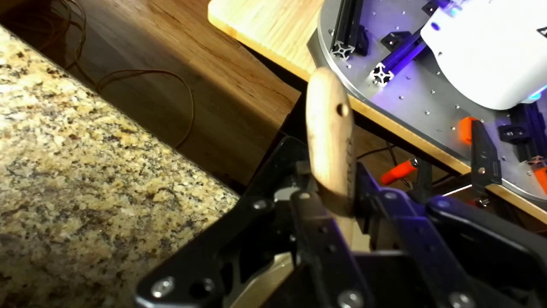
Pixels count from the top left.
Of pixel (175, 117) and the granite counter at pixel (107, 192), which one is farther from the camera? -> Pixel (175, 117).
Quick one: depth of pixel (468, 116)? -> It's roughly 41.8 cm from the lens.
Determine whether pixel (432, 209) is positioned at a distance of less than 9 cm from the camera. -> nope
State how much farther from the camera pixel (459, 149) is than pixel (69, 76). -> Just about 5.7 cm.
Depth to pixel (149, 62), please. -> Somewhere near 135.0 cm.
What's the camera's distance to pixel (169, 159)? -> Pixel (169, 159) sits about 33.5 cm away.
